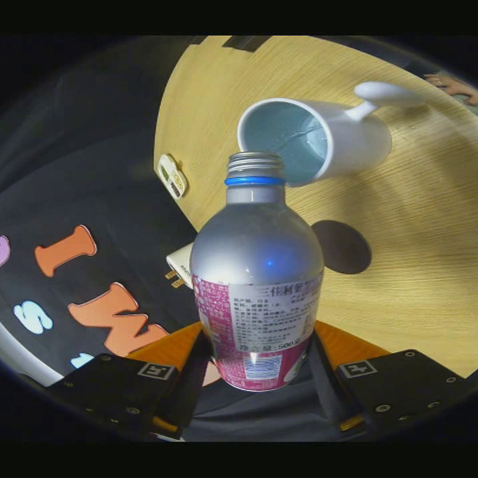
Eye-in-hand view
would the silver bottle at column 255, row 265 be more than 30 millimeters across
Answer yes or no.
yes
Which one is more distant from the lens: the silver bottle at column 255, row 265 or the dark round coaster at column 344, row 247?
The dark round coaster is deeper.
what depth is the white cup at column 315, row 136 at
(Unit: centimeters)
I'd estimate 15.0 centimeters.
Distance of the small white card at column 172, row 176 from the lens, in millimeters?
The small white card at column 172, row 176 sits about 463 millimeters away.
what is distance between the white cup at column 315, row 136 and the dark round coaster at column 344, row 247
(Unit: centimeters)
Just about 14.6 centimeters.
